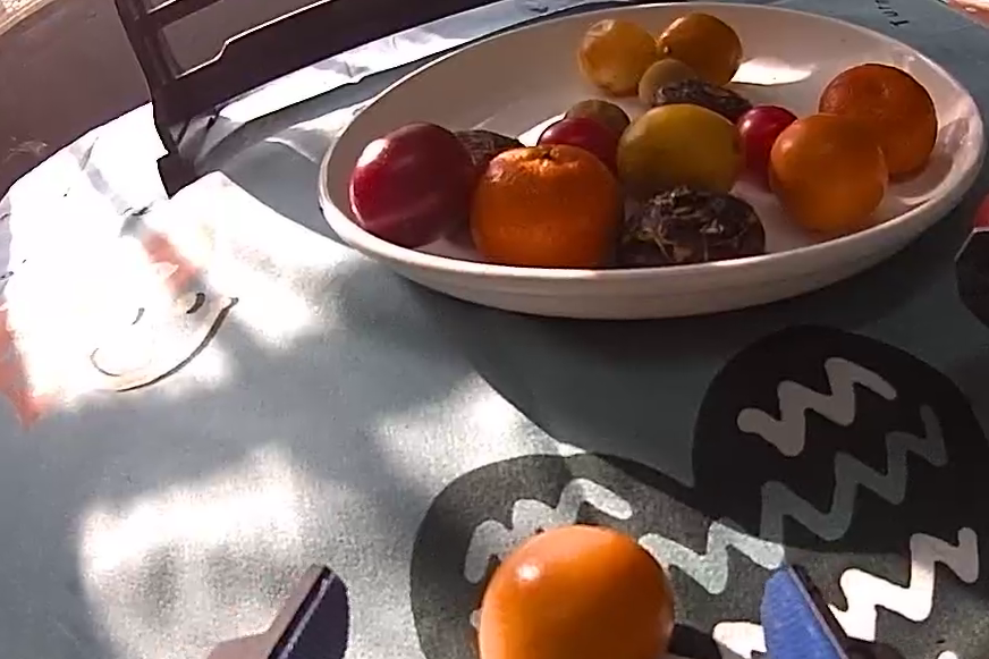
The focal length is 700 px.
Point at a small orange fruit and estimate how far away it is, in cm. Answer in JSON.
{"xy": [577, 625], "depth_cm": 11.6}
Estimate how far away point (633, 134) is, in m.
0.21
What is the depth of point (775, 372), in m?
0.18
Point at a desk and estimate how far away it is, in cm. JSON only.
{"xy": [101, 534], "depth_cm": 18.1}
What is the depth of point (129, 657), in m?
0.15
